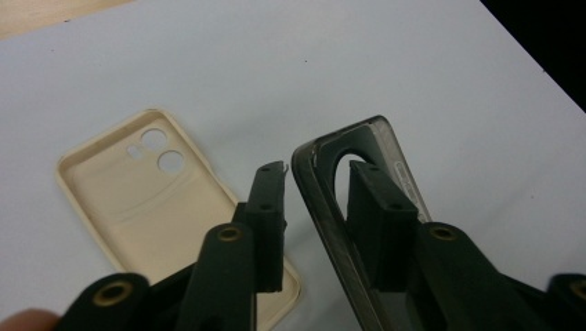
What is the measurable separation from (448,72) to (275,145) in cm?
20.1

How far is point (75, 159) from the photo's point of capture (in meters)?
0.20

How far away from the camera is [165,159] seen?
8.46 inches

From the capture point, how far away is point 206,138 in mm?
227

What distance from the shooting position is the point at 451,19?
1.082ft

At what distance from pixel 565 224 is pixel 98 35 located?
0.44 meters

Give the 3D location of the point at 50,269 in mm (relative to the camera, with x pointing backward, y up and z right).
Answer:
(-179, -63, -146)

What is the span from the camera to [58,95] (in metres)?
0.21

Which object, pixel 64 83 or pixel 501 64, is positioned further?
pixel 501 64

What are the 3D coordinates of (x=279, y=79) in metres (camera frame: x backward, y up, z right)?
(-0.259, 0.075, -0.011)

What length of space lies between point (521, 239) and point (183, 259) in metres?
0.28

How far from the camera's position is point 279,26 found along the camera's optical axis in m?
0.28

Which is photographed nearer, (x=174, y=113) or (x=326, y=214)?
(x=326, y=214)

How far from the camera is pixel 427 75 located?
0.975ft

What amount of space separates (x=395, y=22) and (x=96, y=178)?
0.31 metres

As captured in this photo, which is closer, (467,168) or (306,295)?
(306,295)

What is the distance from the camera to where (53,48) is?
0.22 meters
